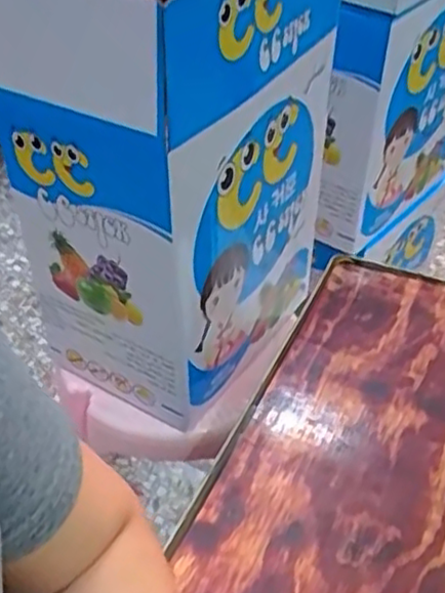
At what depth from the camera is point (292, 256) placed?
3.065 ft

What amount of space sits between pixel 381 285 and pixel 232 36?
287 mm

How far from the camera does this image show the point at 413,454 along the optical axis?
0.57 metres

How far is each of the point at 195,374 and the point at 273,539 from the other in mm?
316

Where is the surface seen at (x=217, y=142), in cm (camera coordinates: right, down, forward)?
(-0.5, -14.0, 67.2)

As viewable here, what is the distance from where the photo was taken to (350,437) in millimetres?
590

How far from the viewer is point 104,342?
2.693ft

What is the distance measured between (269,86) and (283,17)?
6.1cm

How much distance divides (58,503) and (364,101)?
910 mm

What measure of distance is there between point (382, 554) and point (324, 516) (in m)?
0.05

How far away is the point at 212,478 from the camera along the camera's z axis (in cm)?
56.3

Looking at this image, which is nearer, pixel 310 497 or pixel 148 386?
pixel 310 497

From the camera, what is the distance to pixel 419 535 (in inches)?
20.20

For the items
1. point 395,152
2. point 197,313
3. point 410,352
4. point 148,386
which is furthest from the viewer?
point 395,152

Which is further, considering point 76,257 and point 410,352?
point 76,257

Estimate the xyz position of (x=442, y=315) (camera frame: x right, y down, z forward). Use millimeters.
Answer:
(212, 21, 705)

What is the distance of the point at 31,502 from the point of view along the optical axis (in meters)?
0.29

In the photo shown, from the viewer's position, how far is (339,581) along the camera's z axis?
48.7cm

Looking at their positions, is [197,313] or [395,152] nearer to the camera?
[197,313]

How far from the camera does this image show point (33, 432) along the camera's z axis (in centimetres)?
30.0

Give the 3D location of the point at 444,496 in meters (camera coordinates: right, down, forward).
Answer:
(0.170, 0.154, 0.542)

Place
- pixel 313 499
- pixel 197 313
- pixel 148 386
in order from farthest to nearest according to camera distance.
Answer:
pixel 148 386, pixel 197 313, pixel 313 499

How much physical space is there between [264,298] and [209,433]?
182mm
